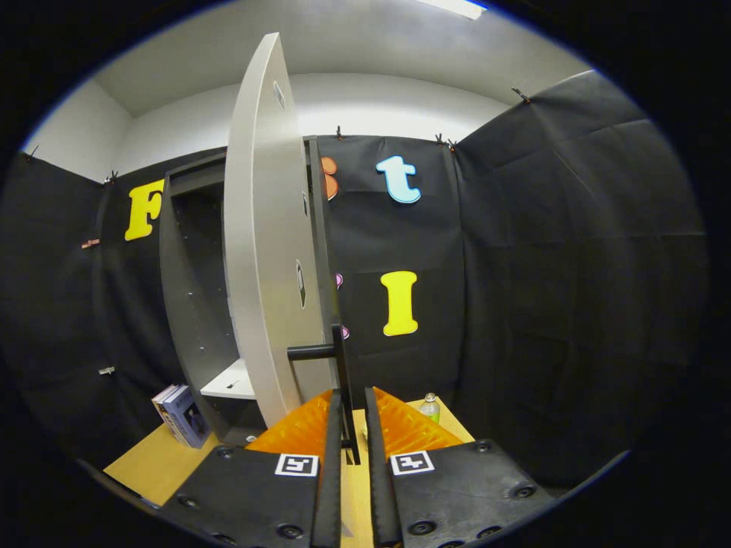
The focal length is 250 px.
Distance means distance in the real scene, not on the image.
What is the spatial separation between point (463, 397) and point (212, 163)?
1552 millimetres

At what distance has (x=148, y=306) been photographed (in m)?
0.740

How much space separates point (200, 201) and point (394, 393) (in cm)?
121.0

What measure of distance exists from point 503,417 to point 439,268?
0.887m

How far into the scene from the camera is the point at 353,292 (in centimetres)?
102.9

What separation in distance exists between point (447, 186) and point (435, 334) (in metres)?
0.826

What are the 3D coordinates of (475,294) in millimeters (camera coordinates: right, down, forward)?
(519, 104, 1093)

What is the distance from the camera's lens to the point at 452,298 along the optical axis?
1123mm

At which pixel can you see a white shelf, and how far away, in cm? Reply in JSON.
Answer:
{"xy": [231, 380], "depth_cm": 52.1}

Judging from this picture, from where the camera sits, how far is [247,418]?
0.585 m

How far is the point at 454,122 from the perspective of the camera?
3.789 ft

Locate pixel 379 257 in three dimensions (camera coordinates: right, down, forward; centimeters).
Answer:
(6.0, -8.0, 105.0)

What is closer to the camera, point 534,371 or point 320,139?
point 534,371

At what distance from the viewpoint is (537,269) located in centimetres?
75.2

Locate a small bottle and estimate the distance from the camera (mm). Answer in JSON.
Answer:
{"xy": [430, 406], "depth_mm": 610}

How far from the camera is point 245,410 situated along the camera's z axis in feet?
2.077

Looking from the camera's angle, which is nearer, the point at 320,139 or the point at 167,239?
the point at 167,239

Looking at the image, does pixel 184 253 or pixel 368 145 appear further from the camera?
pixel 368 145

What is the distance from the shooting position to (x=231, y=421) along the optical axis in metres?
0.536

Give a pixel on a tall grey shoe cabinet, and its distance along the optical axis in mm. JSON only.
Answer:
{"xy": [187, 288], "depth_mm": 496}

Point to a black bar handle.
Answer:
(339, 358)
